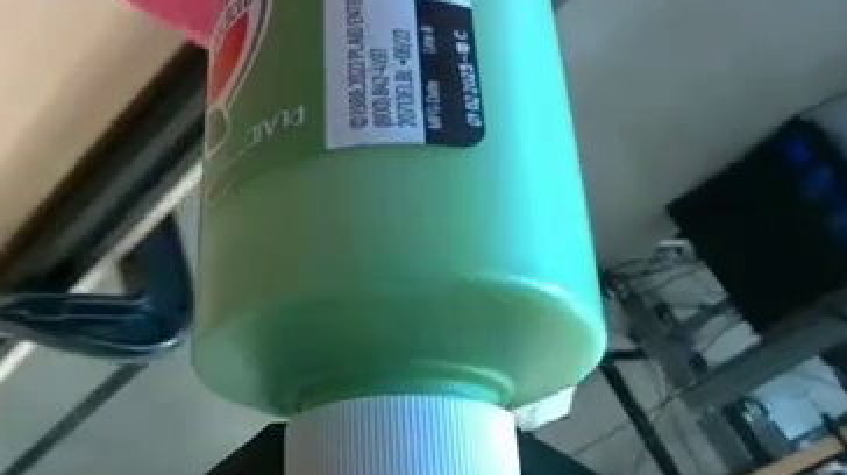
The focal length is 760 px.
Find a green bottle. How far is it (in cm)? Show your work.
Pixel: (399, 317)
Opposite edges: (201, 271), (594, 271)
Size in pixels = 594 - 201 = 393 px
Real size ~ 4.7 cm
Depth = focal length * real size / size in pixels = 760 * 4.7 / 393 = 9.1 cm
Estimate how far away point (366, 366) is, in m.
0.091
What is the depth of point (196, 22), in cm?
14.0
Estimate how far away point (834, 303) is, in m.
2.037
